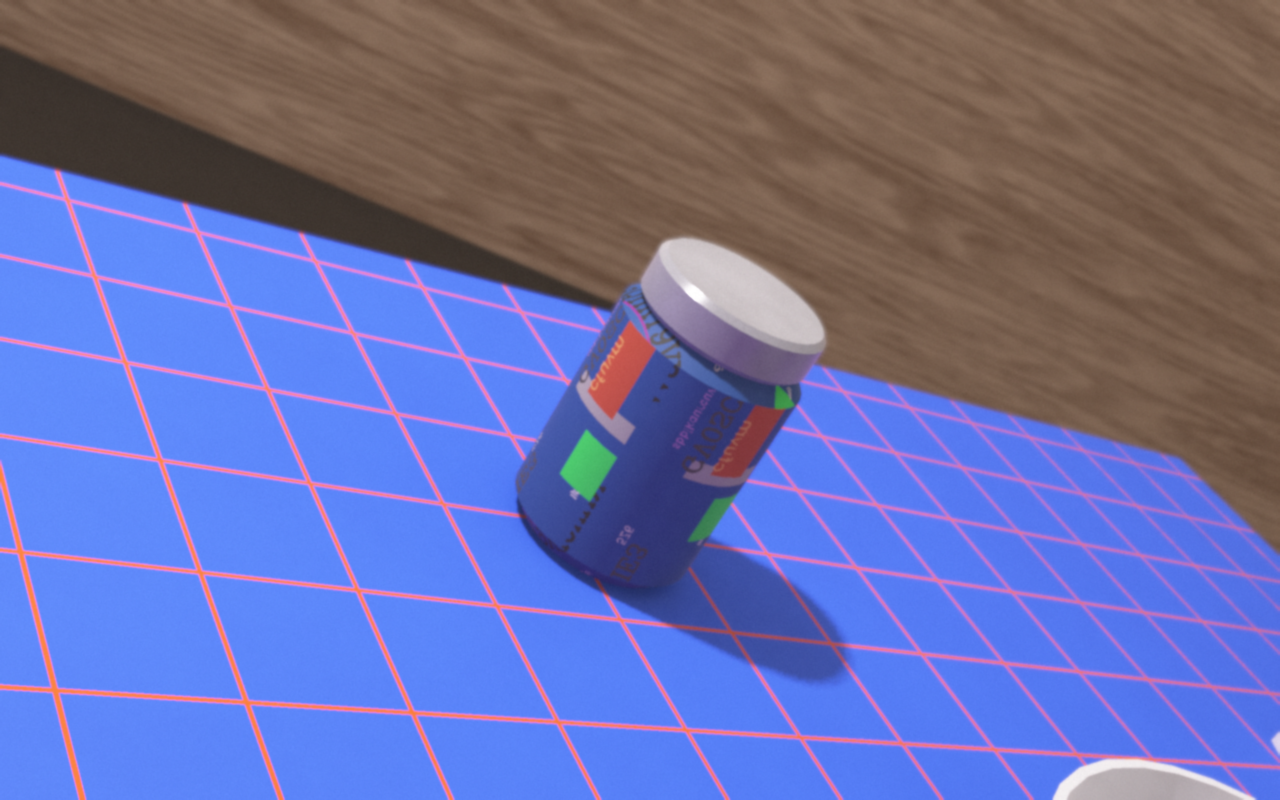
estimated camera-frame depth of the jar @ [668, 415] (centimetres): 48
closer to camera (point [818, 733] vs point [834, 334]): point [818, 733]
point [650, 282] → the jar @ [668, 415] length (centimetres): 4
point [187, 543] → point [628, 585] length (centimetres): 14
